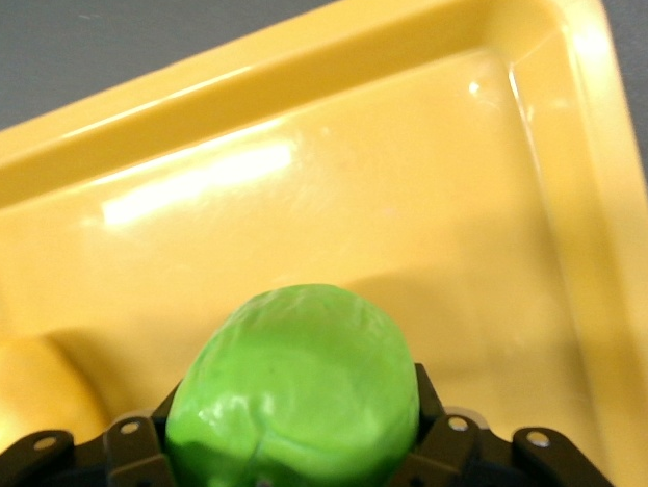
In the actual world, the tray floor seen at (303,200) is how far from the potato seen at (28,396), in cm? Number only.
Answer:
15.6
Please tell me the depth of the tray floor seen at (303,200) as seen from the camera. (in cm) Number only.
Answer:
18.6
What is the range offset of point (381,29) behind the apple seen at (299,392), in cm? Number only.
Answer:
5.2
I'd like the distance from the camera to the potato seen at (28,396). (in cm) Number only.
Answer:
18.4
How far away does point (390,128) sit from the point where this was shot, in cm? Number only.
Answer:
17.7
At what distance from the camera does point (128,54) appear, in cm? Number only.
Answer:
19.6
